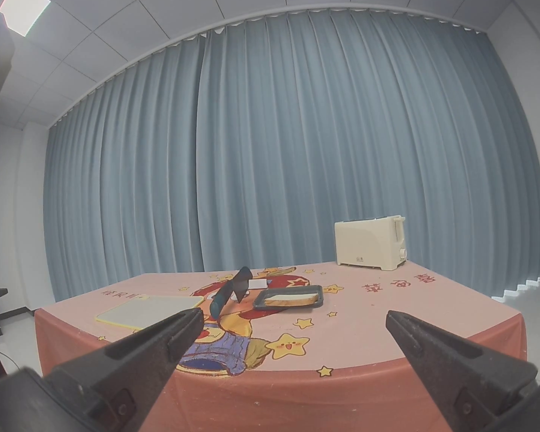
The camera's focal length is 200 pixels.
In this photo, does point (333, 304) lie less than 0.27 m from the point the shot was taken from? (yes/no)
no
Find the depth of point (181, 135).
Around 1.43 m.
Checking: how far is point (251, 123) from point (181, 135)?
Estimated: 0.58 m.
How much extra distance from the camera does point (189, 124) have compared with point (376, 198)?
Point (189, 124) sits 0.25 m further back.
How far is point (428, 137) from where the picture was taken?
Point (428, 137) sits about 1.07 m away.
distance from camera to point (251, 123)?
1.33 m or so.
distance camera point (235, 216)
Estimated at 1.36 m.
